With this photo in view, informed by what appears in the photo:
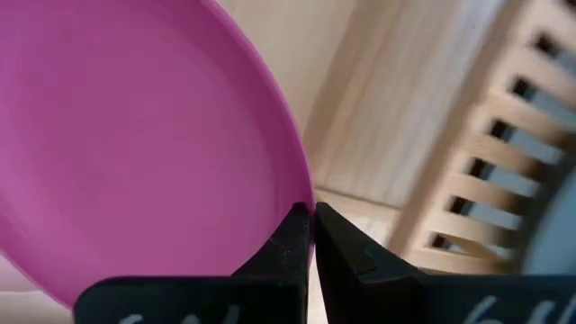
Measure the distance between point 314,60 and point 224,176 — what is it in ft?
0.723

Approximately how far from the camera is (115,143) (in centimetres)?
12.9

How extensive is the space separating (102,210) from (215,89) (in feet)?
0.278

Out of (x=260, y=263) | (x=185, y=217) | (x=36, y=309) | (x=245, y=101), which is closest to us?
(x=260, y=263)

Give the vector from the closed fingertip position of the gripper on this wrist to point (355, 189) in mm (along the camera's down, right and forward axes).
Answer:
(14, 79, 266)

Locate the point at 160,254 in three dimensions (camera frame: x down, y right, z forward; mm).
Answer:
(45, -62, 144)

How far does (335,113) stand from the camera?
33.4cm

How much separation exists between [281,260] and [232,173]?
7.0 cm

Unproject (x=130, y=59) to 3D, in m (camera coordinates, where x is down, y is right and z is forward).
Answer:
(-0.041, -0.061, 0.113)

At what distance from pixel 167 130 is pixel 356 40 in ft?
0.857

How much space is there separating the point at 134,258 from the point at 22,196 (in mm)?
60

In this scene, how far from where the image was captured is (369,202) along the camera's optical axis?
1.268ft

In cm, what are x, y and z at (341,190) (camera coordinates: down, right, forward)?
(3.3, 7.0, 36.9)

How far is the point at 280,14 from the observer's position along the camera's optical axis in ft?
0.922

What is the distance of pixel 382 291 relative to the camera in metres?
0.047

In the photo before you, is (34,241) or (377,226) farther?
(377,226)

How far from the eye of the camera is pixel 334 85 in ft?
1.060

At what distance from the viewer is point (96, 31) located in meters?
0.109

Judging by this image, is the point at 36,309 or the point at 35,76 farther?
the point at 36,309

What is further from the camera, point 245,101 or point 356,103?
point 356,103

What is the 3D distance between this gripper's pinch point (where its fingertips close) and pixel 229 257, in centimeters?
5.4

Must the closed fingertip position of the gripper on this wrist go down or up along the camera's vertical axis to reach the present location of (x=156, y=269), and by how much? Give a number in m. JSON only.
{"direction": "down", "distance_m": 0.035}

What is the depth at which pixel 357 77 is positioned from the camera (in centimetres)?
33.1

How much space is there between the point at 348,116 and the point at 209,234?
0.249 metres

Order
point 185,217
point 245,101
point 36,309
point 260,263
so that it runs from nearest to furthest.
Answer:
point 260,263, point 245,101, point 185,217, point 36,309

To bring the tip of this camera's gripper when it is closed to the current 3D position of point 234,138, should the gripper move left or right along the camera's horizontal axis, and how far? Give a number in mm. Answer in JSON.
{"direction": "left", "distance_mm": 32}

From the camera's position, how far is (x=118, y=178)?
13.5 cm
